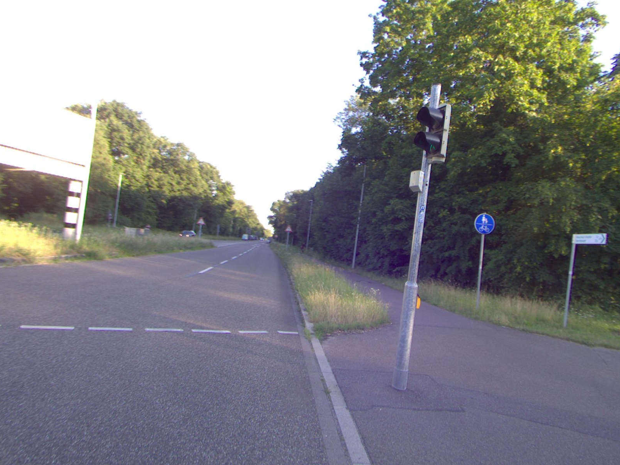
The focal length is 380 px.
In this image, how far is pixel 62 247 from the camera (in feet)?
42.1

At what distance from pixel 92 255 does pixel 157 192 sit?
220 ft

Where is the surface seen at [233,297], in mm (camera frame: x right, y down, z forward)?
(-1931, 1605, 9801)

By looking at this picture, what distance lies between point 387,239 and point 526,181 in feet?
25.0

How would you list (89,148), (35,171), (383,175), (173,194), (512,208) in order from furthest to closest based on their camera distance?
1. (173,194)
2. (383,175)
3. (512,208)
4. (89,148)
5. (35,171)

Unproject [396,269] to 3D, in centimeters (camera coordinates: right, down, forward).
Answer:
(557, 231, 2420)

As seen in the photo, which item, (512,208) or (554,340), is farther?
(512,208)

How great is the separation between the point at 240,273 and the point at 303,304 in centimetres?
859

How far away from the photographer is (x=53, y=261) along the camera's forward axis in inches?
445

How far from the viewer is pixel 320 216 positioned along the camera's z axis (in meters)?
44.0

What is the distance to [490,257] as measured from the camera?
1622 centimetres

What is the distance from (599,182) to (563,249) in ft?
9.15

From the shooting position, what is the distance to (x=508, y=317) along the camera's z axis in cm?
1018

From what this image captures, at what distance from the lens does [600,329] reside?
1027cm

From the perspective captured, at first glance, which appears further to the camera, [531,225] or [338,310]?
[531,225]

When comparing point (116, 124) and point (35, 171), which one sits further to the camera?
point (116, 124)

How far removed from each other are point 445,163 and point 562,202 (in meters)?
11.9

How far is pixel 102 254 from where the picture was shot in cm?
1368

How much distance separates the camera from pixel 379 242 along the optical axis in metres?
23.9

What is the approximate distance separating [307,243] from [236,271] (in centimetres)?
4579

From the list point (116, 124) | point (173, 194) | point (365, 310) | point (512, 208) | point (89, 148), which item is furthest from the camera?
point (173, 194)

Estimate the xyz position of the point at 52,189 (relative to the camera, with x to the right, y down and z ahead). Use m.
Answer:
(-32.78, -5.26, 51.06)

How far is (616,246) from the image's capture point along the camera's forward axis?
13267mm
